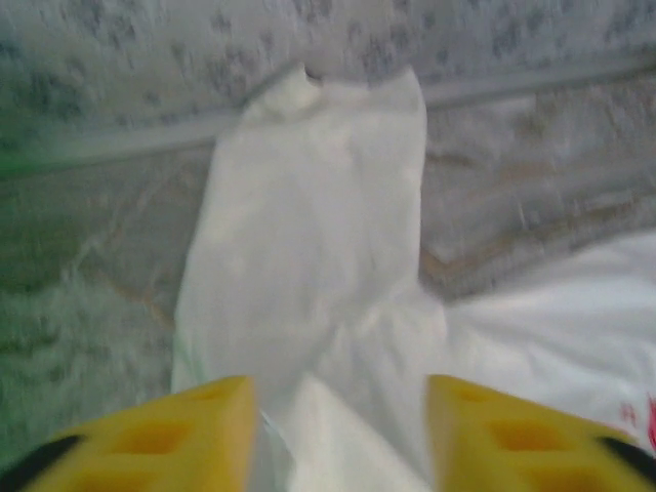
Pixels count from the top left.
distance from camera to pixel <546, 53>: 36.4 cm
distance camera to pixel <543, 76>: 36.4 cm
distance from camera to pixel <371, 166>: 31.8 cm
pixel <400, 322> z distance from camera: 29.6 cm
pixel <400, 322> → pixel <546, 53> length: 28.3 cm
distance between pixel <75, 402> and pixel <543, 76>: 45.3 cm
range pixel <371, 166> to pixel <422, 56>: 9.9 cm
